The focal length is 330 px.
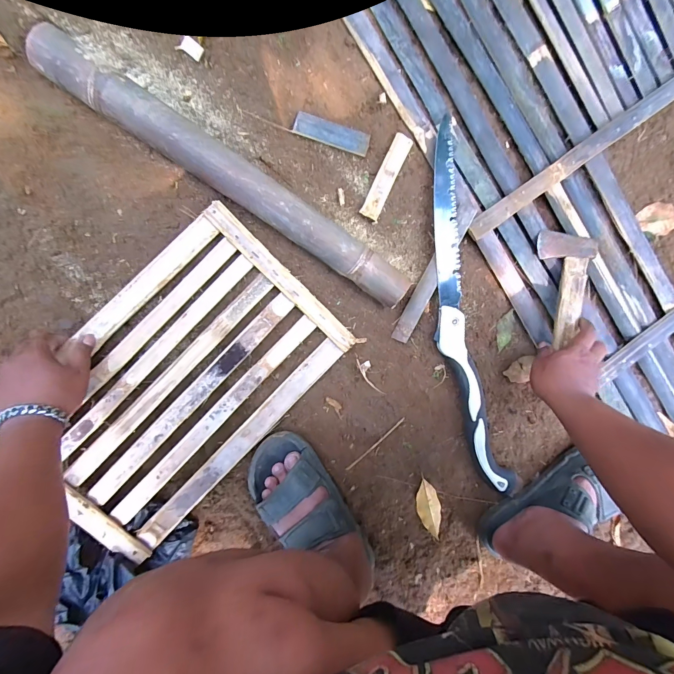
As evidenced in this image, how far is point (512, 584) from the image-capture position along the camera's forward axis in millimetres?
596

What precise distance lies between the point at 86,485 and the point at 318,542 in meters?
0.35

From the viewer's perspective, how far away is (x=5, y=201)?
46.2 cm

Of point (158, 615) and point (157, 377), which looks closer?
point (158, 615)

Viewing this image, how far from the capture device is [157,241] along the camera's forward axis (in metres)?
0.48

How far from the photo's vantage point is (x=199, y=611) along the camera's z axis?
0.629ft

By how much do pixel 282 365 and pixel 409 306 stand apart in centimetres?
22.4

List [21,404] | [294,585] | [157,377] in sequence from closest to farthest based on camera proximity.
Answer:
[294,585] → [21,404] → [157,377]

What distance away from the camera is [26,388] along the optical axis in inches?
14.66

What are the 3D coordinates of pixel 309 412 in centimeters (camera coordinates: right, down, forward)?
(-4.4, 12.3, 53.5)

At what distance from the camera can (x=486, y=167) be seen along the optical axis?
1.700ft

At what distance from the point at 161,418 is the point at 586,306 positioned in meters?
0.70

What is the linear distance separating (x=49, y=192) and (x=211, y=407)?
0.38 m

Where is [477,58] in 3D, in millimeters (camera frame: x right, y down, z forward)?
(209, -415, 490)

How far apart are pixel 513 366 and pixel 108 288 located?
2.116 ft

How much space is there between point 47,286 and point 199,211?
0.799ft

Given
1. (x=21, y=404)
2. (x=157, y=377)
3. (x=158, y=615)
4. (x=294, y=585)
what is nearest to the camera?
(x=158, y=615)

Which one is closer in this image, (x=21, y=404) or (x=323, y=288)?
(x=21, y=404)

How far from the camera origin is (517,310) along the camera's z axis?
54.1 centimetres

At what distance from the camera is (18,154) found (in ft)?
1.49

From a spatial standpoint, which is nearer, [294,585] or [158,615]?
[158,615]

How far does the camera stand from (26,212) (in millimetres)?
467

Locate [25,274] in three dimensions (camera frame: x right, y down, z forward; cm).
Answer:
(-44.9, -9.1, 47.5)
